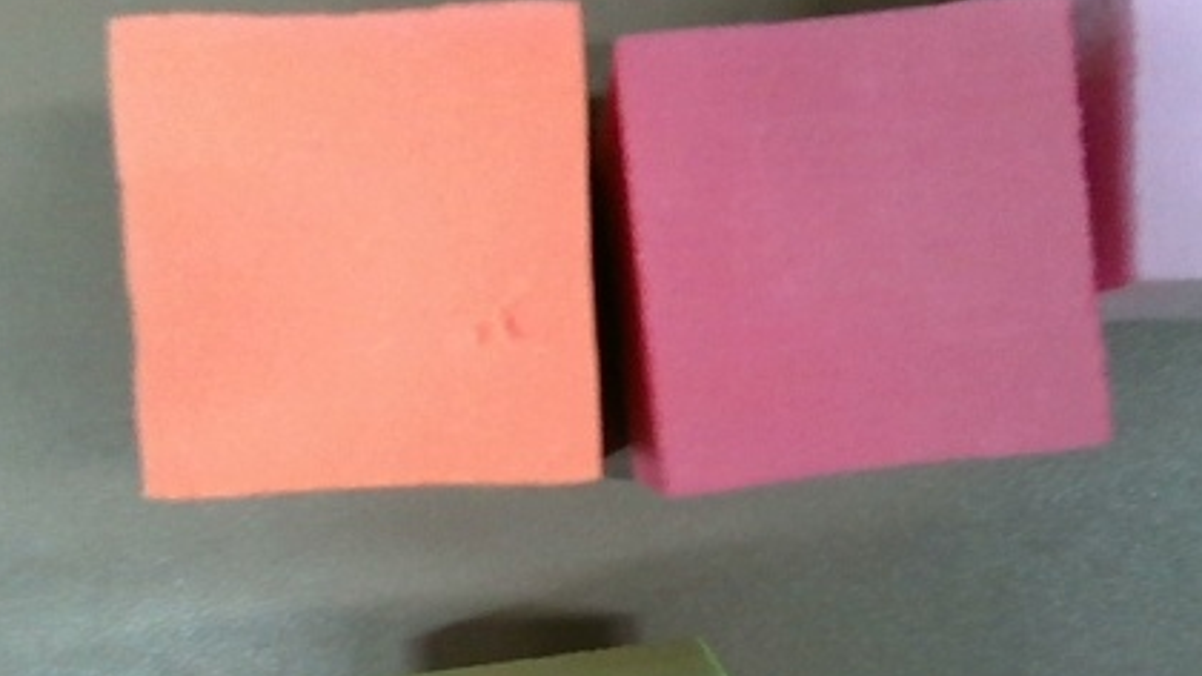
Query: How broad is the pink block at (x=857, y=213)?
Result: Looks like 5.9 cm.
Query: Find the depth of the pink block at (x=857, y=213).
Result: Depth: 14.1 cm.
